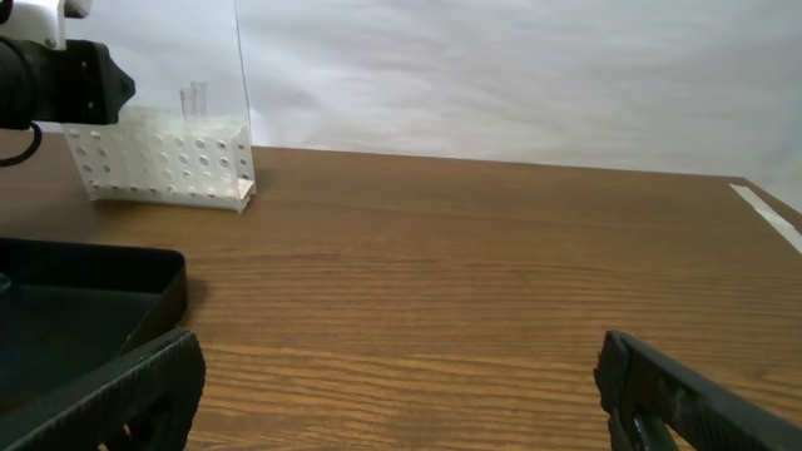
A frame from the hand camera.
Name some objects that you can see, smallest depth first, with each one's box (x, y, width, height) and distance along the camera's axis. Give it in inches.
- black plastic tray: [0, 238, 187, 178], 12.7 in
- white test tube rack: [63, 83, 193, 129], 17.3 in

